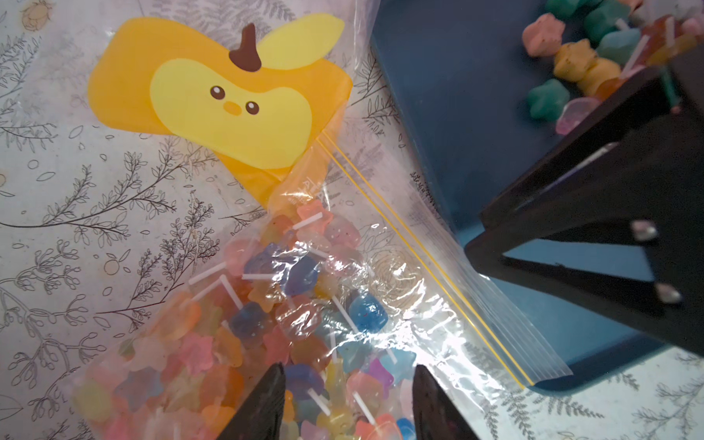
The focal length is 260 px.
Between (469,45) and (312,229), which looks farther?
(469,45)

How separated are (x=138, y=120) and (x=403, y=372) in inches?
7.43

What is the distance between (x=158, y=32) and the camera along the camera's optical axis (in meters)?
0.14

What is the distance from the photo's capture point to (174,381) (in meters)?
0.13

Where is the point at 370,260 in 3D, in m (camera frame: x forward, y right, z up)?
(0.162, 0.011, -0.024)

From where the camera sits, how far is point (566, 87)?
175mm

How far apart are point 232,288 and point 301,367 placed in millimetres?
55

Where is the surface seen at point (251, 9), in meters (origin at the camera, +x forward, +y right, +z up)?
(0.180, -0.068, 0.133)

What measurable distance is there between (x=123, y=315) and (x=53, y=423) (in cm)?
6.7

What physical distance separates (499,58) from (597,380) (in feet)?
0.63

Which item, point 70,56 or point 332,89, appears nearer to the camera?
point 332,89

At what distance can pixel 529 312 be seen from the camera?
16.0 cm

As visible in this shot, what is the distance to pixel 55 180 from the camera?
163 mm

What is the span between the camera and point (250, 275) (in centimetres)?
14.5

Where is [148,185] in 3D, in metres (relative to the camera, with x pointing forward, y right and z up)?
(0.165, -0.128, 0.020)

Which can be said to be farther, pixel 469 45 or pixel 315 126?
pixel 469 45

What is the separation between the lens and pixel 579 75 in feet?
0.55

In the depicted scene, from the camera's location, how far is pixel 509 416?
15.5 cm

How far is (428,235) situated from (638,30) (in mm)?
169

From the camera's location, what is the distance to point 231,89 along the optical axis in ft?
0.47
